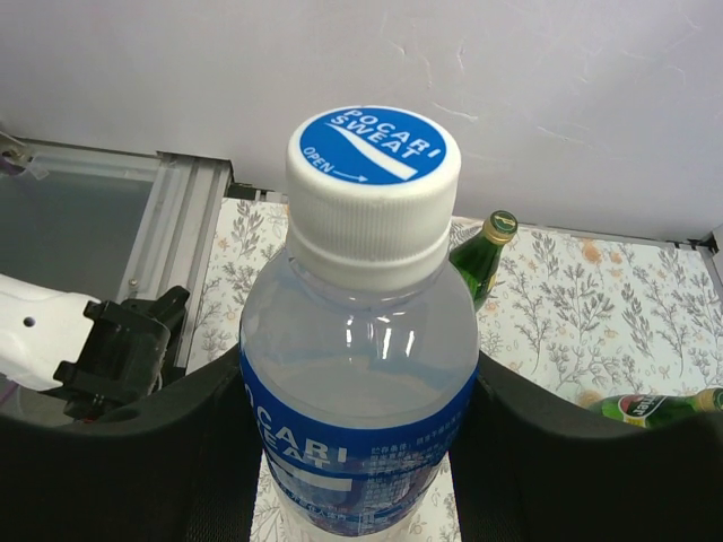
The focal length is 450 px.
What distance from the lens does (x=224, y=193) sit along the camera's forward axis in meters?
0.577

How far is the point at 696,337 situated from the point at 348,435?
0.677m

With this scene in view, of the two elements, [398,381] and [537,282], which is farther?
[537,282]

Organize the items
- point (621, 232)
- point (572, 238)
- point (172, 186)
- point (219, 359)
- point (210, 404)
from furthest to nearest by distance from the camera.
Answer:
1. point (621, 232)
2. point (572, 238)
3. point (172, 186)
4. point (219, 359)
5. point (210, 404)

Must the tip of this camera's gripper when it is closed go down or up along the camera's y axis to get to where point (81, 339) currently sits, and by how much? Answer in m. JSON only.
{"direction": "down", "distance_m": 0.026}

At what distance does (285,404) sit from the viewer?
3.45 inches

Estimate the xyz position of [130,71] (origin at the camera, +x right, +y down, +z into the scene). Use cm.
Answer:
(-24.5, -21.7, 46.5)

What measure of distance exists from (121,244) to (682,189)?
74.2cm

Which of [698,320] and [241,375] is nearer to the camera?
[241,375]

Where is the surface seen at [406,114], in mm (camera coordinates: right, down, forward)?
(8, -29, 79)

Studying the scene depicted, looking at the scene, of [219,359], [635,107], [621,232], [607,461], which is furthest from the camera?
[621,232]

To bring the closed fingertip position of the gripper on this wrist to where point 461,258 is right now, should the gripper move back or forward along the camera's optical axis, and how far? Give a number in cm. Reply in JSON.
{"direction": "forward", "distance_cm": 27.6}

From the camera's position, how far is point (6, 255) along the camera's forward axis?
0.491m

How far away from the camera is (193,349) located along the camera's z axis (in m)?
0.471

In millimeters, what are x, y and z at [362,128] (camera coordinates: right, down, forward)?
(0, -25, 75)

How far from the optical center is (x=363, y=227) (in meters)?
0.069

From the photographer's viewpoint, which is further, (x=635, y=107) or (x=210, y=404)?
(x=635, y=107)

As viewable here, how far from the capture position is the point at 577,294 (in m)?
0.590

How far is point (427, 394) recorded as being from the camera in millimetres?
88

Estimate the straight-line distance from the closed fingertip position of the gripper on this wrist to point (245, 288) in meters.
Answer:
0.389

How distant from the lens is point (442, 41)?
0.428m

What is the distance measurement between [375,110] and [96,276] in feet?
1.693

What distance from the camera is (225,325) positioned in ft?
1.604

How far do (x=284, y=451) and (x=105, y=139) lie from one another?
0.589 metres

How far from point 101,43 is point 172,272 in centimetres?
24.3

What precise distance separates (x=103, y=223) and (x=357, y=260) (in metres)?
0.556

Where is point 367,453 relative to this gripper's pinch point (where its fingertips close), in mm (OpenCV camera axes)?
(3, 17, -59)
